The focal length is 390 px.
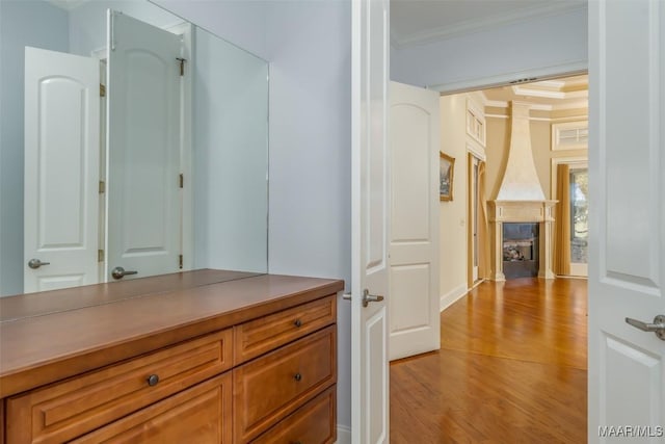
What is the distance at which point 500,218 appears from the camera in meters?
7.39

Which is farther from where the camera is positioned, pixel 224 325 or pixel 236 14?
pixel 236 14

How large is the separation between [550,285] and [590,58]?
627 centimetres

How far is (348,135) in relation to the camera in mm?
2025

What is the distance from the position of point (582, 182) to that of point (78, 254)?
28.1ft

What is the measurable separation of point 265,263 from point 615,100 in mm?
1754

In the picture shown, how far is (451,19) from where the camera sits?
3.41 m

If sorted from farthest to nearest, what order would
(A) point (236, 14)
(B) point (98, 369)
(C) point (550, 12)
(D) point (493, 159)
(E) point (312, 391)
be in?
(D) point (493, 159) > (C) point (550, 12) > (A) point (236, 14) > (E) point (312, 391) > (B) point (98, 369)

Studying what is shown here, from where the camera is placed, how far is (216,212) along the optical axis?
7.04 ft

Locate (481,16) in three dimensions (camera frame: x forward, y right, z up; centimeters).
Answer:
(335, 129, 179)

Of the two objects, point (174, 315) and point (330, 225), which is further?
point (330, 225)

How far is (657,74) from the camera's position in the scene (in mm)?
1127

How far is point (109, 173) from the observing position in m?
1.54

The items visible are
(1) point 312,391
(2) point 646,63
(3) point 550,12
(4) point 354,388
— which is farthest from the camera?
(3) point 550,12

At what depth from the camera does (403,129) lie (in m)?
3.36

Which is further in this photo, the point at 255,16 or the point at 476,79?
the point at 476,79

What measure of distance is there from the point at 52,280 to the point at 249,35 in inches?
62.8

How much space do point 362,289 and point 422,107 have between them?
2.46 m

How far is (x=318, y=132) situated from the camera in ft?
6.86

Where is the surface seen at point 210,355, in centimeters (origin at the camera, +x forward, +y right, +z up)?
(122, -39, -42)

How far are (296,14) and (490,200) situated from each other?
6313mm

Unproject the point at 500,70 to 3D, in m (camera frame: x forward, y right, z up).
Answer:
(3.40, 1.48, 1.33)

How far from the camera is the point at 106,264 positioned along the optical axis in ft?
5.06
